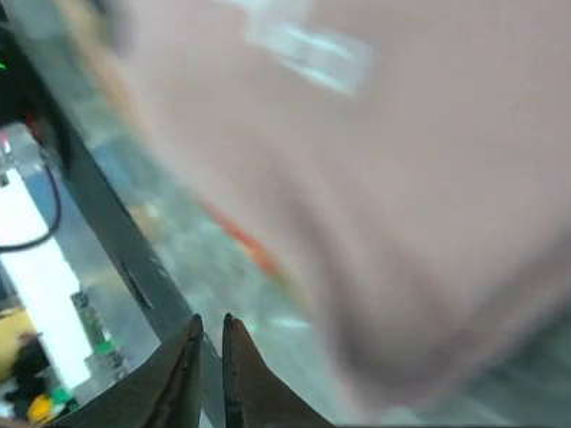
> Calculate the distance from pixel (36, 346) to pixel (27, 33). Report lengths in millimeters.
About 2581 millimeters.
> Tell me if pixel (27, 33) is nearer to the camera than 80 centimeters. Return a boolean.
true
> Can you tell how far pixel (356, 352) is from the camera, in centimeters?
The camera is 18.2 centimeters from pixel (356, 352).
